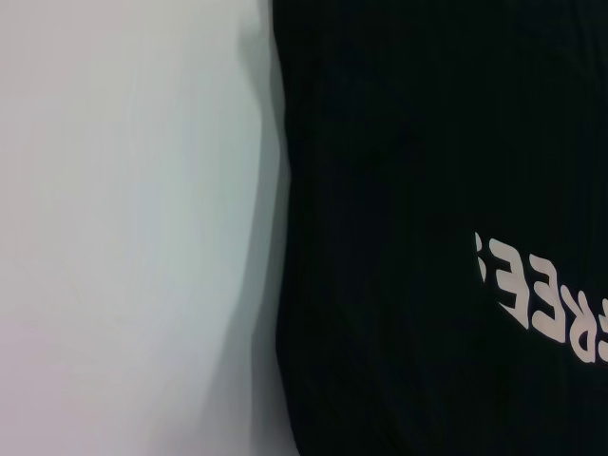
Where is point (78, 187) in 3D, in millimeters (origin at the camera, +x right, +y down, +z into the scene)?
(-75, -15, 199)

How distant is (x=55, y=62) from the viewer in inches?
8.19

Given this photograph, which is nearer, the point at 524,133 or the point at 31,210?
the point at 31,210

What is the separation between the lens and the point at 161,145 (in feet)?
0.740

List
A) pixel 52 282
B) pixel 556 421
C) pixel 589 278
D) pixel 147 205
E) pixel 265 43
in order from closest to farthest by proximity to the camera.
pixel 52 282 < pixel 147 205 < pixel 265 43 < pixel 556 421 < pixel 589 278

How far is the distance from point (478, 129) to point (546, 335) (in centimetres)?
13.6

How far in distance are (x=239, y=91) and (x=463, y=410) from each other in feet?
0.608

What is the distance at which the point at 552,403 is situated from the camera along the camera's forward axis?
0.337 meters

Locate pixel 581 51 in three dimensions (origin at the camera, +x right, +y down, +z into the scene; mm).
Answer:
(262, -166, 537)

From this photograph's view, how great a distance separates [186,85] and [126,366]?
11.7 cm

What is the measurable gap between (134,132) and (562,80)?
0.404 metres

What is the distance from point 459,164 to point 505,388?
0.429 feet

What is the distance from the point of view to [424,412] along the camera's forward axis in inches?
10.34

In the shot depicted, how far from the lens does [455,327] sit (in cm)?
29.7

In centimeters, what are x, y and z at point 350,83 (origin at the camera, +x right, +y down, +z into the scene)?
(2.6, -7.4, 28.9)

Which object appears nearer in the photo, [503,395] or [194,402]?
[194,402]

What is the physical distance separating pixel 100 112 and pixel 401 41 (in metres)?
0.199

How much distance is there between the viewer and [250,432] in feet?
0.695

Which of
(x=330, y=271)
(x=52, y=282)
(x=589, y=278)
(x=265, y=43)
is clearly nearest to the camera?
(x=52, y=282)

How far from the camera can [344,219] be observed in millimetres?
262

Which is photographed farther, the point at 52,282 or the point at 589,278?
the point at 589,278

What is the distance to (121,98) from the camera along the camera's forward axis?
221 millimetres

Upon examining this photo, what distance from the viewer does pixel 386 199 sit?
0.290 m
